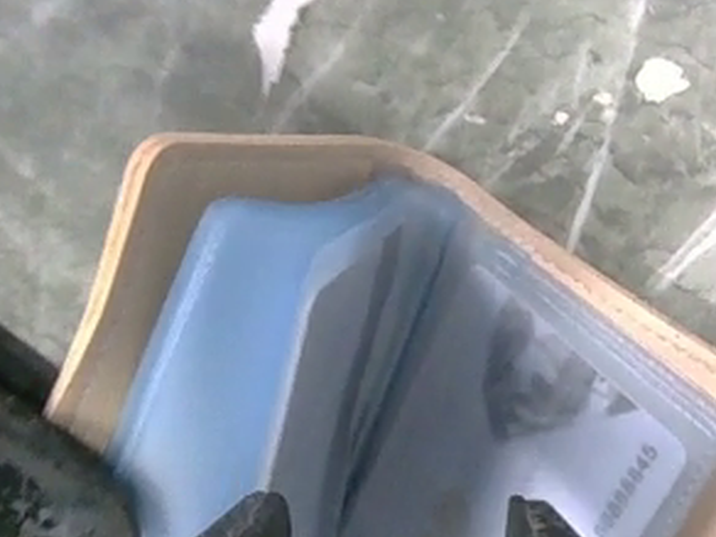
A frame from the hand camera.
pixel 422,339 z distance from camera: 18.9 cm
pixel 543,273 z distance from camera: 17.8 cm
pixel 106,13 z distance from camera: 26.3 cm
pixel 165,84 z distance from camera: 25.0 cm
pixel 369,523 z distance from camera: 19.8 cm
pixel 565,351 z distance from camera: 17.1 cm
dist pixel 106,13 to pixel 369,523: 13.9 cm
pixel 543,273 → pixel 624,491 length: 3.9 cm
